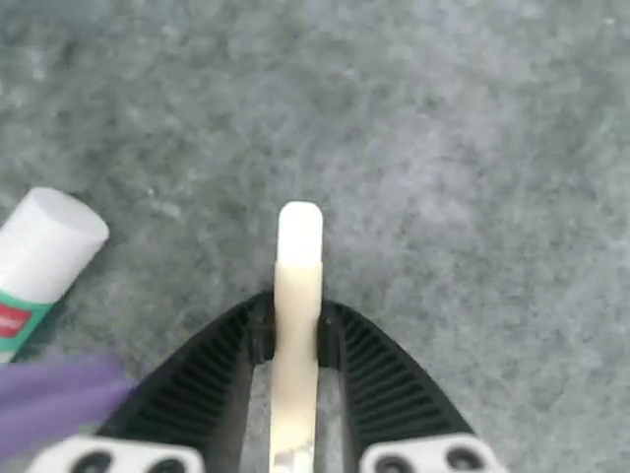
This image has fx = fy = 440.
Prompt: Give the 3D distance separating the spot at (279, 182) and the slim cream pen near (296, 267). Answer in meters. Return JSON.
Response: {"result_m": 0.023}

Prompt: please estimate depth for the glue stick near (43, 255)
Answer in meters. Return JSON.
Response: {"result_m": 0.107}

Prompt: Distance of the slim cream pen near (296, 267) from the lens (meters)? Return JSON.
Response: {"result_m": 0.119}

